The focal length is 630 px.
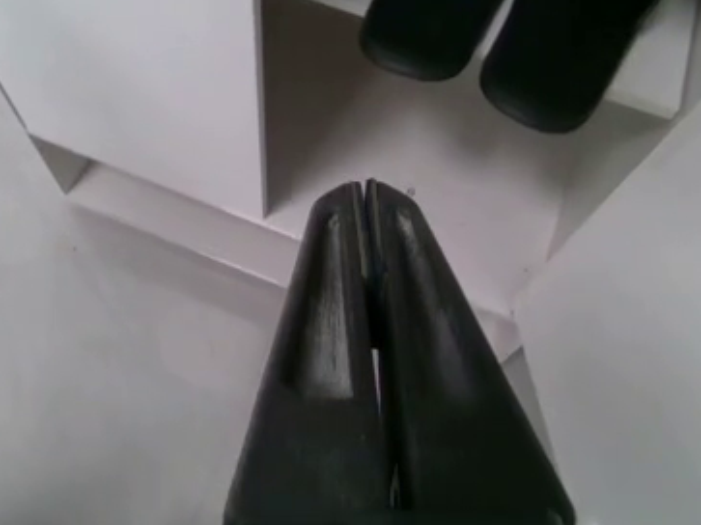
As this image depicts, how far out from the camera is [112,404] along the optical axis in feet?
2.129

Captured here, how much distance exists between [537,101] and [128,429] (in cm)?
49.9

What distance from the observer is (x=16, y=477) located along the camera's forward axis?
0.624 metres

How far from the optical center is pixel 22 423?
636 mm

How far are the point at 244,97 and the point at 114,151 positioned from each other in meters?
0.232

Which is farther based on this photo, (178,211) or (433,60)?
(178,211)

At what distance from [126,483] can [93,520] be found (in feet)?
0.148

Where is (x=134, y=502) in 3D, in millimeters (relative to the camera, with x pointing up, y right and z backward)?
(-236, -213, -618)

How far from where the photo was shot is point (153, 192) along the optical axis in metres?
0.748

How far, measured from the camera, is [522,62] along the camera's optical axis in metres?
0.410

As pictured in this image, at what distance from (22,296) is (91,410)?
0.531 feet

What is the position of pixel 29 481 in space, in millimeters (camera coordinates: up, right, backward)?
(-219, -322, -623)

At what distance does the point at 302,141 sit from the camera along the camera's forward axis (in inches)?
26.47

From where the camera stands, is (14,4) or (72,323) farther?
(72,323)

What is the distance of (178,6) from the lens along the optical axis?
0.435 metres

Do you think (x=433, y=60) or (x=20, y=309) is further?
(x=20, y=309)

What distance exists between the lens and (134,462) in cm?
62.6

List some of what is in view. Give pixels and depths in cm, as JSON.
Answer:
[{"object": "black slippers", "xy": [566, 24], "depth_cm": 41.0}]
